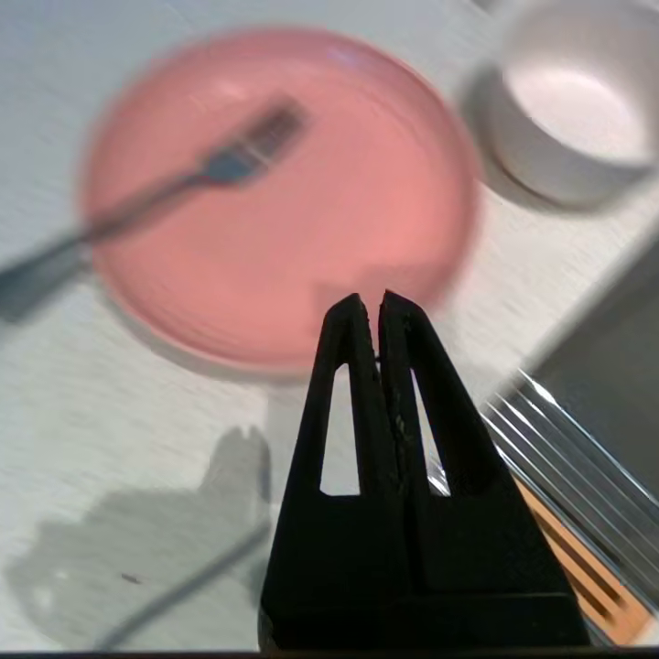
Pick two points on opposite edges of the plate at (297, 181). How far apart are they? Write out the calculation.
True size: about 19.5 cm
Opposite edges: (106, 284), (444, 103)
Apparent size = sqrt((444 - 106)^2 + (284 - 103)^2) = 383 px
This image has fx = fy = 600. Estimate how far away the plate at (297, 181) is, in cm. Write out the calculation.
Distance = focal length * true size / apparent size = 600 * 19.5 / 383 = 30.5 cm
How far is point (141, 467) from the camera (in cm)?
27.2
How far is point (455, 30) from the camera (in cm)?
35.9
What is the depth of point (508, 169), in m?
0.320
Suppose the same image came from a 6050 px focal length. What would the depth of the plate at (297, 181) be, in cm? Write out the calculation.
Distance = focal length * true size / apparent size = 6050 * 19.5 / 383 = 308.0 cm
